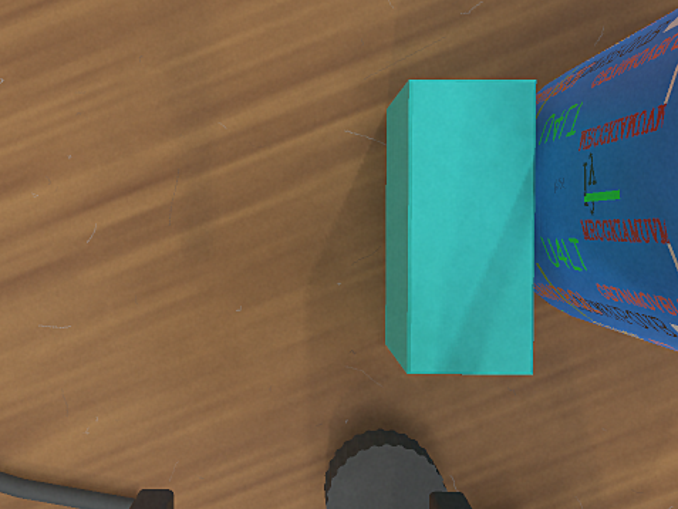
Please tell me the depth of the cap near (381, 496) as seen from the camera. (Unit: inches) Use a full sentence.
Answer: The camera is separated from the cap near (381, 496) by 7.3 inches.
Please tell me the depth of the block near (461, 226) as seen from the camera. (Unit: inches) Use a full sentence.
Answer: The camera is separated from the block near (461, 226) by 6.1 inches.
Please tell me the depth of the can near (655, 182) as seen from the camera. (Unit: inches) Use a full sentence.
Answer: The camera is separated from the can near (655, 182) by 4.1 inches.
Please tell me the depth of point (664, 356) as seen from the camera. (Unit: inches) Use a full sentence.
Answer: The camera is separated from point (664, 356) by 7.9 inches.
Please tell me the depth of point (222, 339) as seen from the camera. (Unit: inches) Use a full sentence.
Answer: The camera is separated from point (222, 339) by 7.6 inches.
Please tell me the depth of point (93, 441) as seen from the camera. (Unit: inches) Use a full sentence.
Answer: The camera is separated from point (93, 441) by 7.6 inches.
